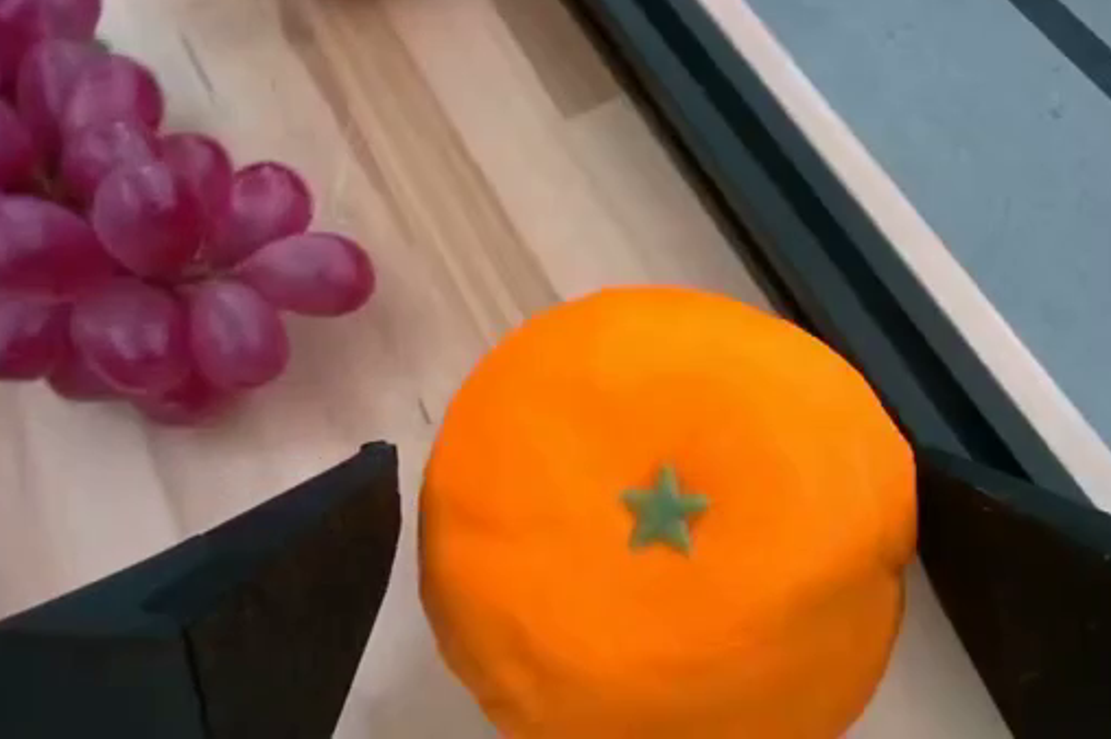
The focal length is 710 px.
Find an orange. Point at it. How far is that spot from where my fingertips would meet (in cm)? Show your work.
Where the fingertips would meet: at (663, 469), depth ≈ 10.9 cm
Orange: at (617, 637), depth ≈ 8.0 cm
Forward = object depth − fingertip depth = 8.0 − 10.9 = -2.9 cm
Right of the fingertips ≈ -0.8 cm
Down from the fingertips ≈ 1.4 cm
Straight-line distance = √(forward² + right² + down²) = √((-2.9)² + (-0.8)² + 1.4²) = 3.3 cm
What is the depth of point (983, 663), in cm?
8.8
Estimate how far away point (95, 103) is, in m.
0.135
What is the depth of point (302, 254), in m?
0.131
